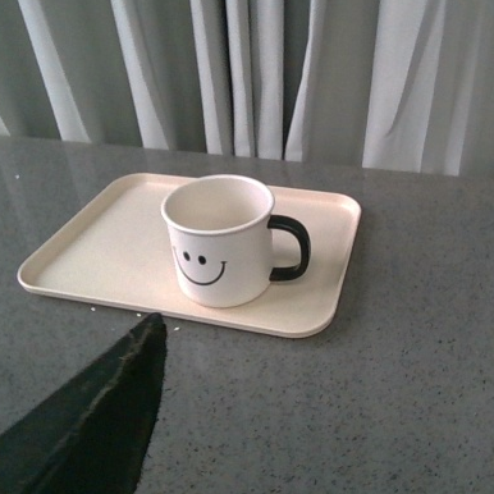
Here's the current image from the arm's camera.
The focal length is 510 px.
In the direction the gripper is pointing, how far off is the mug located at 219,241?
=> 25.3 cm
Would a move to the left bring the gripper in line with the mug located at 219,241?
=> yes
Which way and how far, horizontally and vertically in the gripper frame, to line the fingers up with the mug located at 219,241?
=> 7.9 cm to the left / 14.3 cm down
